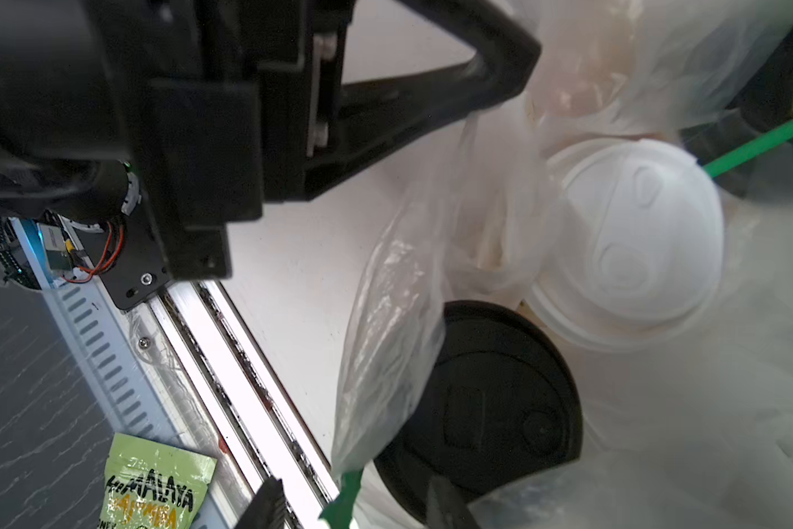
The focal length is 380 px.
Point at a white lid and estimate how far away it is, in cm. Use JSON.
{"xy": [627, 283], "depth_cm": 15.4}
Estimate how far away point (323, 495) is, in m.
0.313
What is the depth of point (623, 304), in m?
0.153
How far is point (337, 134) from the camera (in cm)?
10.7
